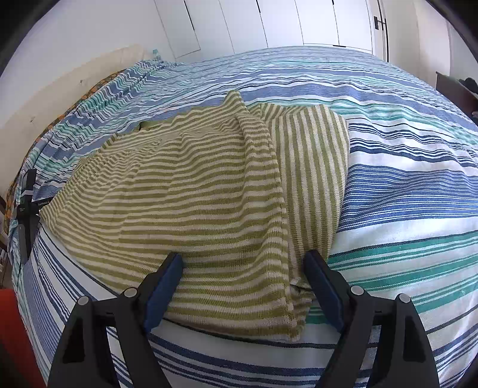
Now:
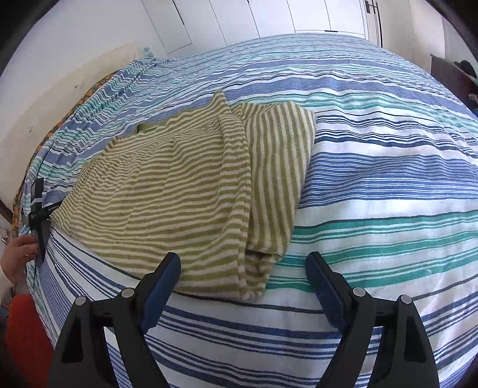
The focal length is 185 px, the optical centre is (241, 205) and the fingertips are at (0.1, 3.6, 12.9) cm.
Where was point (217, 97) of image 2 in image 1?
[232, 95]
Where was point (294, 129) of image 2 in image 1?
[328, 135]
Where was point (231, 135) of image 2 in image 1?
[255, 137]
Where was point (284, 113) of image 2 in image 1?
[316, 116]
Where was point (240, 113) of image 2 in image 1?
[259, 113]
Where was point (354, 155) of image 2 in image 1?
[389, 169]
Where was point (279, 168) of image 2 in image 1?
[314, 181]
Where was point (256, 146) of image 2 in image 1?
[284, 152]
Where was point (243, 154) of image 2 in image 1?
[271, 161]
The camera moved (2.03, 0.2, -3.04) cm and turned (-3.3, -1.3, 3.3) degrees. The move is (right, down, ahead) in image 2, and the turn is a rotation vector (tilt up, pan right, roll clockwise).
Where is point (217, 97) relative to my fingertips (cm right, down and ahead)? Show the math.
In image 1: (232, 95)
Lens distortion: too large to triangulate
Estimated depth ≈ 25.2 cm
Right of the camera ≈ -3.8 cm
Down from the camera ≈ -17.0 cm
From the fingertips = (right, down, depth) - fingertips = (-3.8, -17.0, 25.2) - (0.1, 3.6, 12.9) = (-3.9, -20.6, 12.3) cm
Would the fingertips close on that exact spot? no
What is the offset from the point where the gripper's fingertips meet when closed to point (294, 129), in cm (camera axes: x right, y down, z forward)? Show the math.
In image 1: (328, 135)
Lens distortion: too large to triangulate
Estimated depth ≈ 15.5 cm
Right of the camera ≈ 4.9 cm
Down from the camera ≈ -7.0 cm
From the fingertips = (right, down, depth) - fingertips = (4.9, -7.0, 15.5) - (0.1, 3.6, 12.9) = (4.8, -10.6, 2.6) cm
Would the fingertips close on that exact spot? no
